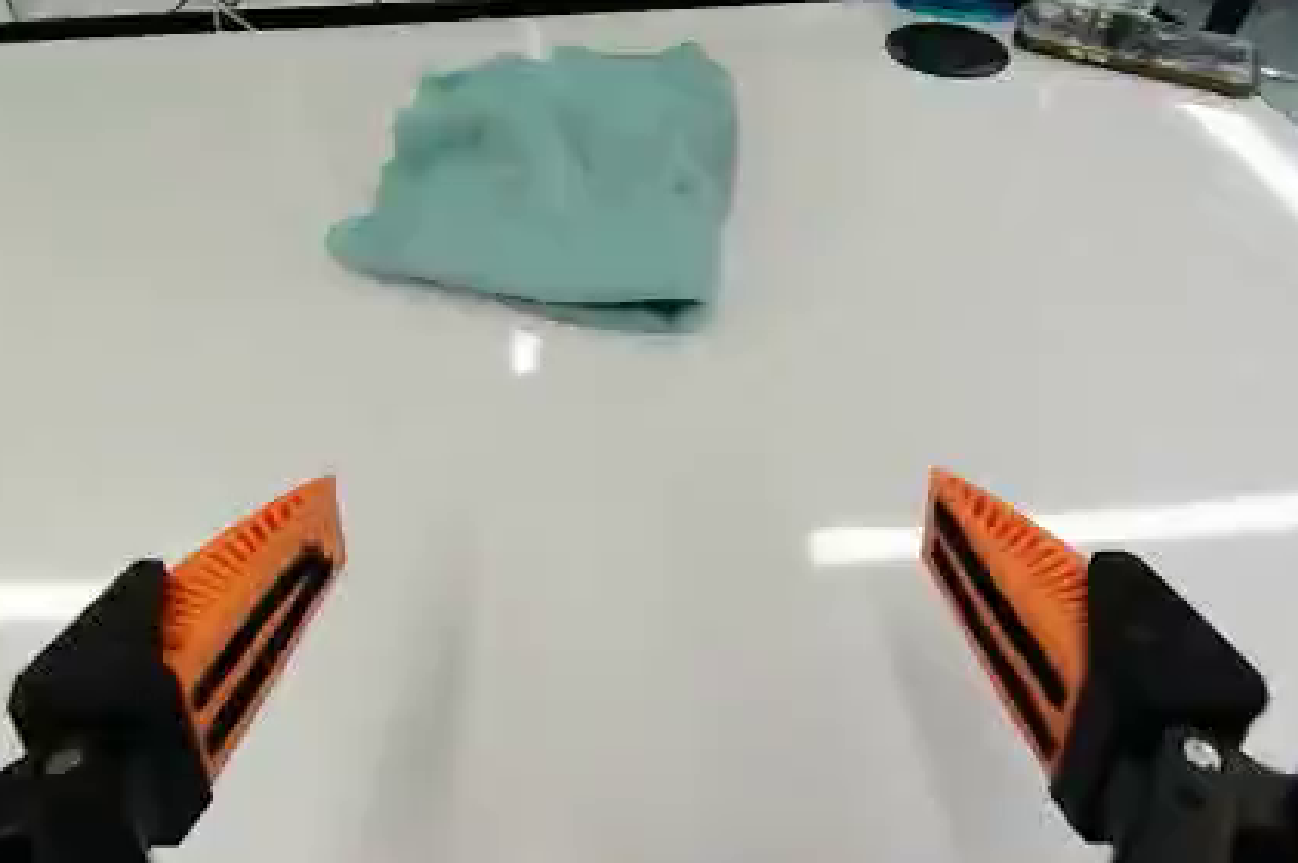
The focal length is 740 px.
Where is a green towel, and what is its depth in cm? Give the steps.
Location: (556, 183)
Edges: (396, 150), (729, 196)
Size in pixels = sqrt((729 - 396)^2 + (196 - 150)^2) = 336 px
True size ≈ 18.9 cm
Distance from the camera = focal length * true size / size in pixels = 740 * 18.9 / 336 = 41.6 cm
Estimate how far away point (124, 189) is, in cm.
42.7
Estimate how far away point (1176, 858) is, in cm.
9.0
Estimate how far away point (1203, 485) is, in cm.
29.2
